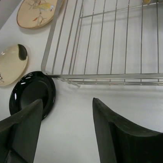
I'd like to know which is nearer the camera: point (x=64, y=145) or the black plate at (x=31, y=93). point (x=64, y=145)
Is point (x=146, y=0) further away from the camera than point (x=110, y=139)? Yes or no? yes
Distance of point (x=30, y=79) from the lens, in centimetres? 41.9
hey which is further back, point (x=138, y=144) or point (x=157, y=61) point (x=157, y=61)
